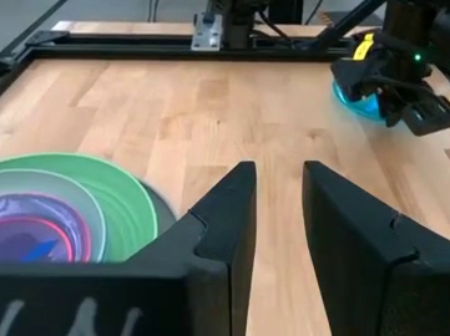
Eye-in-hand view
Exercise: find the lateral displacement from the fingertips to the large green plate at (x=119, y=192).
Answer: 5.2 inches left
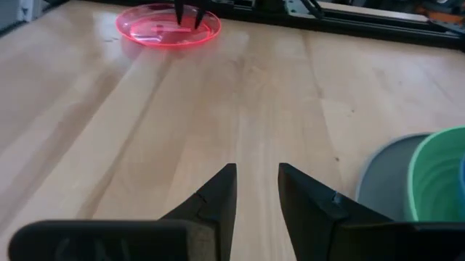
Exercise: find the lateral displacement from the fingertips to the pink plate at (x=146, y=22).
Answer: 5.7 inches left
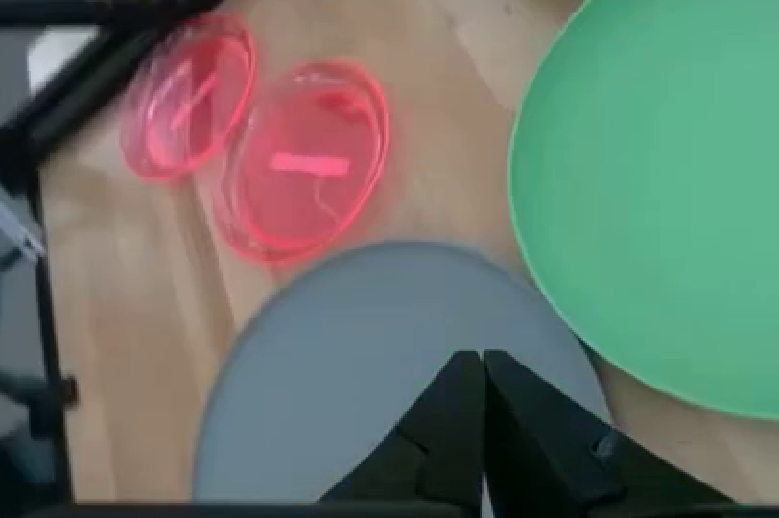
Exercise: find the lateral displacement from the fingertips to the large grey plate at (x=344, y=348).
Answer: 2.1 inches left
